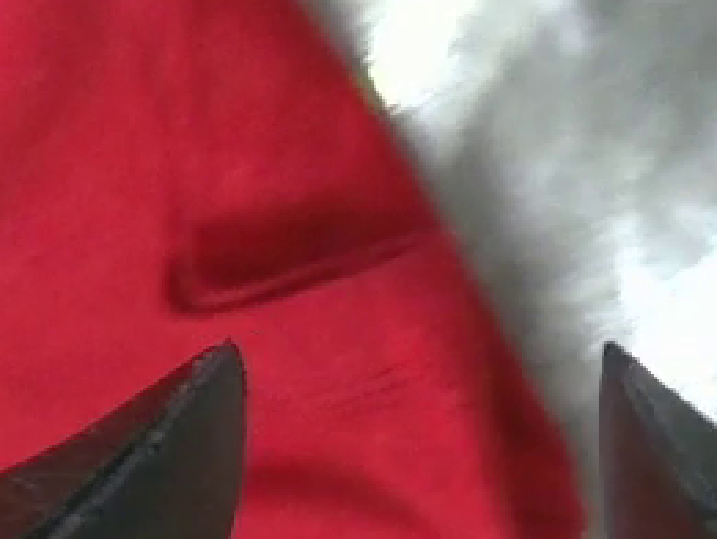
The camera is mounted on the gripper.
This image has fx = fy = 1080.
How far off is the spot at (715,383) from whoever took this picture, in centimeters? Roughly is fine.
18 cm
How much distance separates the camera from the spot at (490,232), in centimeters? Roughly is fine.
18 cm
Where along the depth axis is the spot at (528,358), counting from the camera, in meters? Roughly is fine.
0.19 m
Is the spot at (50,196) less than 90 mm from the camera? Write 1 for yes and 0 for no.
0
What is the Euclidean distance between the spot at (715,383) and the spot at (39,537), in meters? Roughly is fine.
0.13 m
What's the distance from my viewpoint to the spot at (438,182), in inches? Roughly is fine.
7 in
